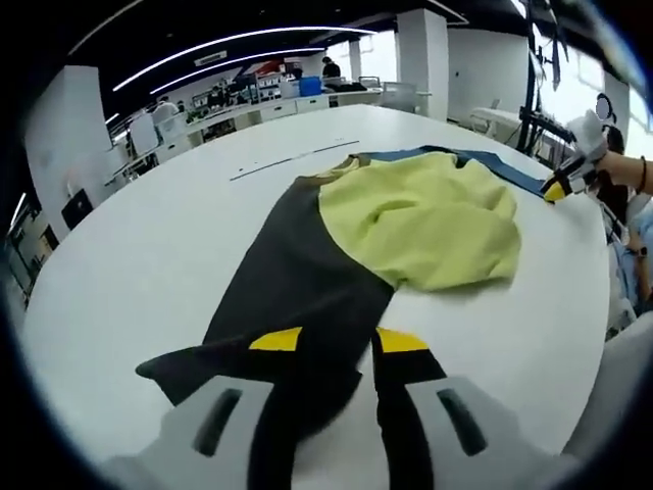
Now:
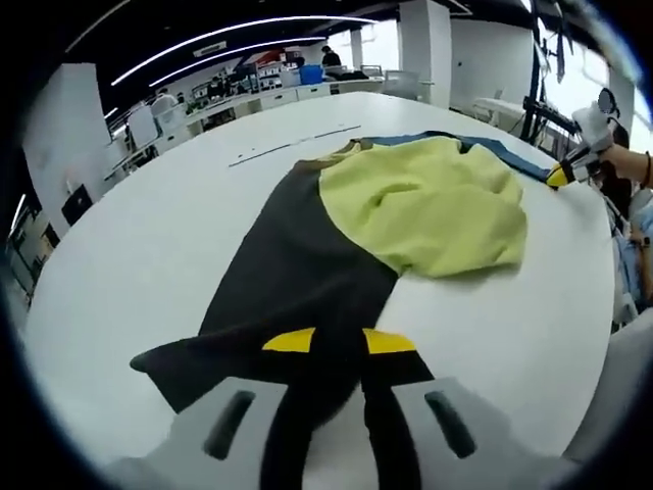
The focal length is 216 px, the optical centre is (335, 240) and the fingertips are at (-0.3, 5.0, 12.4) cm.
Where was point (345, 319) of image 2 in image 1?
[343, 331]
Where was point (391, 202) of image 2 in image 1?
[388, 219]
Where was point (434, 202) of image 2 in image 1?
[430, 218]
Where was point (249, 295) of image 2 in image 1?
[253, 306]
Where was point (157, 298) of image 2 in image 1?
[161, 307]
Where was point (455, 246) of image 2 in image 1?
[450, 260]
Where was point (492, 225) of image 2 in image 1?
[486, 239]
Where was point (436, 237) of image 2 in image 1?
[432, 251]
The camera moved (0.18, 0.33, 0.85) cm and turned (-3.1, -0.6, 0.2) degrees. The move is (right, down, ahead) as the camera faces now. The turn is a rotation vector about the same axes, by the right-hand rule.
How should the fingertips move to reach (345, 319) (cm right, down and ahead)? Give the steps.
Same point in image 1: (343, 331)
Lens distortion: small
With the camera's turn undone = (343, 331) rotated by (3.1, 0.6, -0.2) degrees = (345, 318)
Parallax in y = 318 - 319 = -1 px, too small to triangulate
Depth by eye ≈ 13.2 cm
Right of the camera ≈ 0.6 cm
Down from the camera ≈ 5.1 cm
Offset = (right, down, depth) - fingertips = (0.6, 5.1, 13.2) - (-0.3, 5.0, 12.4) = (0.9, 0.1, 0.8) cm
Between the fingers? maybe
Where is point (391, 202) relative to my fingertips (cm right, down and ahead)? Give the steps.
Same point in image 1: (388, 219)
Lens distortion: small
With the camera's turn undone = (388, 219) rotated by (3.1, 0.6, -0.2) degrees = (391, 207)
Parallax in y = 207 - 202 = 5 px, too small to triangulate
Depth by eye ≈ 19.6 cm
Right of the camera = (x - centre x) × depth / focal length = (391 - 335) × 19.6 / 216 = 5.1 cm
Down from the camera = (y - centre y) × depth / focal length = (202 - 240) × 19.6 / 216 = -3.4 cm
Offset = (right, down, depth) - fingertips = (5.1, -3.4, 19.6) - (-0.3, 5.0, 12.4) = (5.4, -8.4, 7.2) cm
Between the fingers? no
